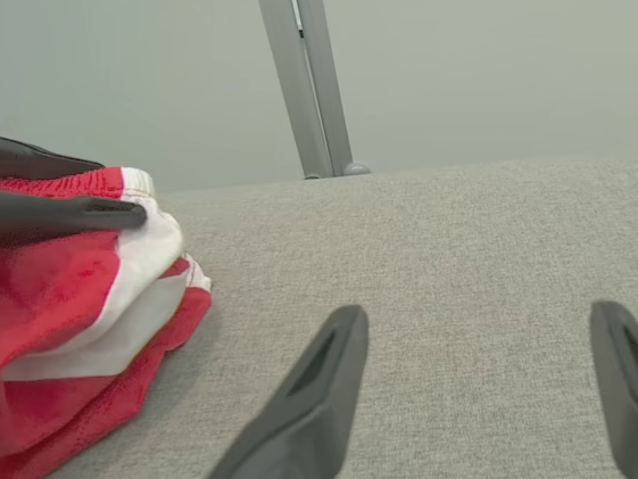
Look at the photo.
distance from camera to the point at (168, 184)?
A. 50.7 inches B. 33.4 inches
B. 33.4 inches
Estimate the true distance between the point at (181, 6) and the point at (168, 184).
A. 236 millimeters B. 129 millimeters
A. 236 millimeters
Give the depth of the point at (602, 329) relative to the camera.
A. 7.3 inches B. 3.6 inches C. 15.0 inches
B. 3.6 inches
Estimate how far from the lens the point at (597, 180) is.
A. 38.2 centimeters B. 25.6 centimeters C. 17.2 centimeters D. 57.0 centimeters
A. 38.2 centimeters
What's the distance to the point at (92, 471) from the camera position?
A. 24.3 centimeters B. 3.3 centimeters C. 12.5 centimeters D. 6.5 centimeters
A. 24.3 centimeters
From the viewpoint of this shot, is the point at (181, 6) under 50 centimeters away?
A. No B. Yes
A. No
